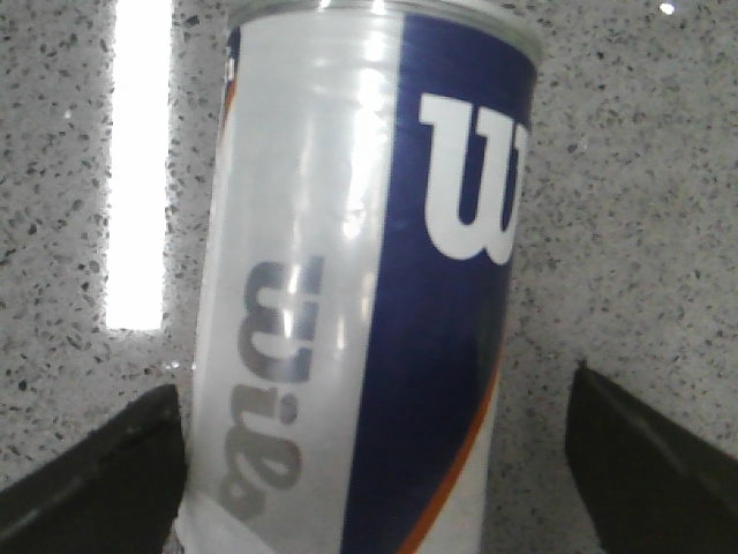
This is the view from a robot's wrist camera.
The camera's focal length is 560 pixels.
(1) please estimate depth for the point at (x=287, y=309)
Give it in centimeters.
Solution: Depth: 8.7 centimeters.
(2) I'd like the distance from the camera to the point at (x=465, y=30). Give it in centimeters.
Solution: Approximately 8.6 centimeters.
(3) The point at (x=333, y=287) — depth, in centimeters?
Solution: Looks like 8.5 centimeters.
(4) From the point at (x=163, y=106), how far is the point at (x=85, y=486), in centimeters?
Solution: Around 10.9 centimeters.
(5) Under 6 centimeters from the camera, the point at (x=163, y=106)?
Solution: no
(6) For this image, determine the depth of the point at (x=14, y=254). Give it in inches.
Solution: 6.0 inches or so.
